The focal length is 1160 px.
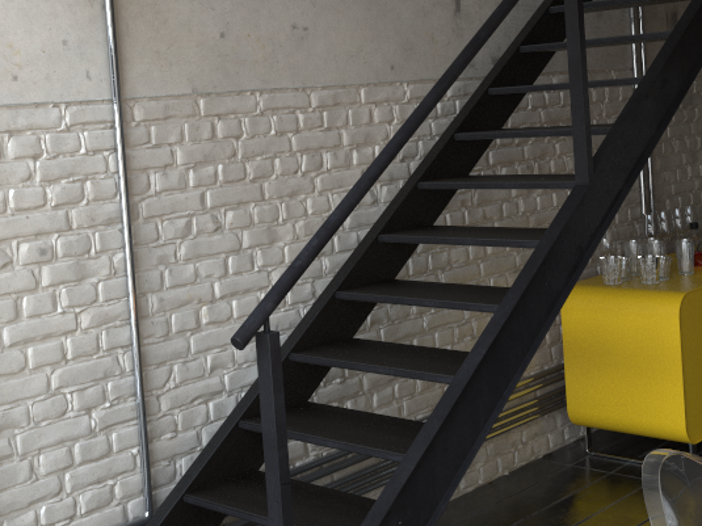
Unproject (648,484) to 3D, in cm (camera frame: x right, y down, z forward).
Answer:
(55, 41, 227)

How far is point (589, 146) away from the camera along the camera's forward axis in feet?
12.6

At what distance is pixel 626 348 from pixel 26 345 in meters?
2.75

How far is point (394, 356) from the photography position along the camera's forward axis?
3711 millimetres

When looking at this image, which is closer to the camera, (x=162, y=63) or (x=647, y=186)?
(x=162, y=63)

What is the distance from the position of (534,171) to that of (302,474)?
1881 millimetres

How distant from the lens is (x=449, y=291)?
385cm

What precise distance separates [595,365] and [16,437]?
2.76 m

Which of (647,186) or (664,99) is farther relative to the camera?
(647,186)

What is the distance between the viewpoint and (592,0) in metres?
5.21

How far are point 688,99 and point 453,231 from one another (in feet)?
9.35

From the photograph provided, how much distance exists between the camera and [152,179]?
366 centimetres

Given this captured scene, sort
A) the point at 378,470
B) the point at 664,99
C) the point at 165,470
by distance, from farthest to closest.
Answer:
the point at 378,470 → the point at 664,99 → the point at 165,470

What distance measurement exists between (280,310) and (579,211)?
1081 mm

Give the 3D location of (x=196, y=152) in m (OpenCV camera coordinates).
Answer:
(-0.51, -0.36, 3.78)

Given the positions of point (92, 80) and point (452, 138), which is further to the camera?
point (452, 138)

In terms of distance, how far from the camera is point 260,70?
3.98 metres

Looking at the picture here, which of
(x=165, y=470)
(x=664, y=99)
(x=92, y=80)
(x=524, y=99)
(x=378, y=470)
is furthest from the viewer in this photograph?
(x=524, y=99)

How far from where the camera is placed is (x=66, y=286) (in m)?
3.43

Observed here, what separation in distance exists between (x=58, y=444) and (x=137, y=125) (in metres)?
1.00

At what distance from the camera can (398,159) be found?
458cm

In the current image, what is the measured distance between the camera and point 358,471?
174 inches

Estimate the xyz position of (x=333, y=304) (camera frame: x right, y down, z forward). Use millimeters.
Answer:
(-60, 141, 3993)
